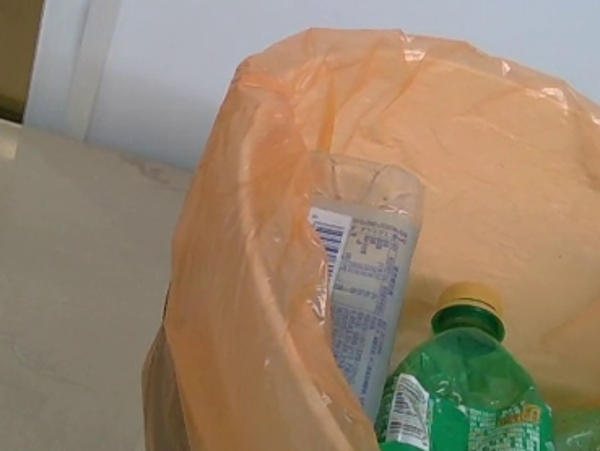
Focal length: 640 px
What is the depth value of the green bottle at (483, 440), in cm? Answer in JSON. Answer: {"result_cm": 24.2}
How far from the camera would you say pixel (529, 386) is, in cm? Answer in JSON. Answer: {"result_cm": 26.0}
Estimate the distance between the camera and pixel (589, 127). Use cm. Answer in JSON. Answer: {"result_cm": 28.5}
Of pixel (530, 249) and pixel (104, 386), which one is farther from the camera? Answer in JSON. Answer: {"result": "pixel (104, 386)"}
Estimate how far pixel (404, 396) lies from the green bottle at (483, 440) in the physical scene. Use cm. Answer in JSON. Answer: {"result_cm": 3.3}
Which is closer to the camera if you compare pixel (404, 396) and pixel (321, 313)? Answer in JSON. Answer: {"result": "pixel (321, 313)"}
Roughly how far is pixel (395, 261) from pixel (104, 386) in the actual scene, in cm? Answer in JSON. Answer: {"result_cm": 28.8}
